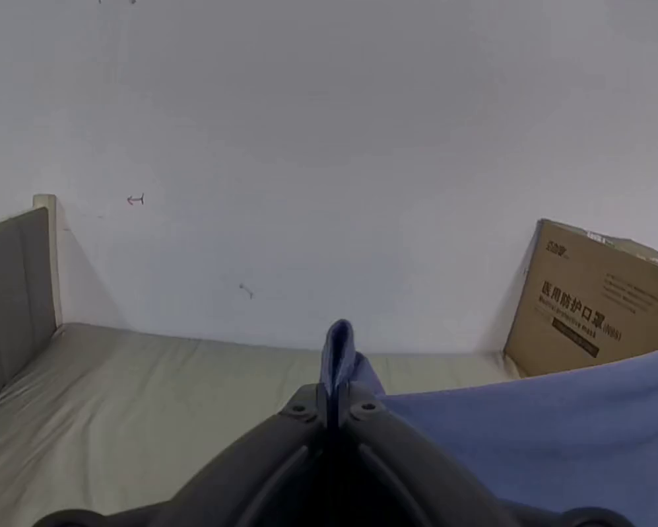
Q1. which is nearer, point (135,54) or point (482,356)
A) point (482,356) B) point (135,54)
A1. B

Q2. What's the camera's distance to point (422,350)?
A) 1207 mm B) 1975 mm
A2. A

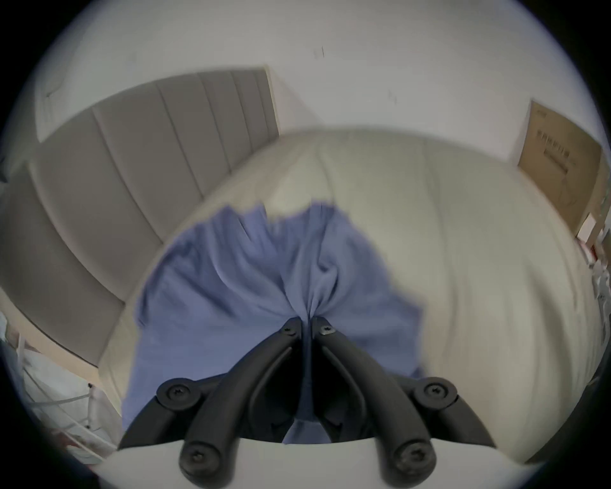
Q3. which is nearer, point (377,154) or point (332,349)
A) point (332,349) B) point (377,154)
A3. A

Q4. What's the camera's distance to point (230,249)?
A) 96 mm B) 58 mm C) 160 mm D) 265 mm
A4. D

